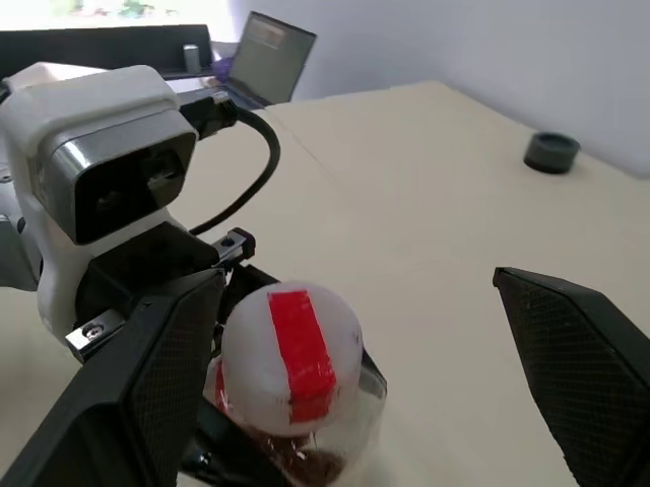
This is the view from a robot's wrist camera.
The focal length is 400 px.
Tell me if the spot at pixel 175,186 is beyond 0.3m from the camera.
No
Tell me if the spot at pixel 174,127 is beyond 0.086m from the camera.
Yes
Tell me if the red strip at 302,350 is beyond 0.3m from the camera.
No
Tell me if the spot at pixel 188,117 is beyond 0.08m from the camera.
Yes
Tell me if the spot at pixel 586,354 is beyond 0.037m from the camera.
Yes
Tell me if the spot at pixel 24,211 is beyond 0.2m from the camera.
No
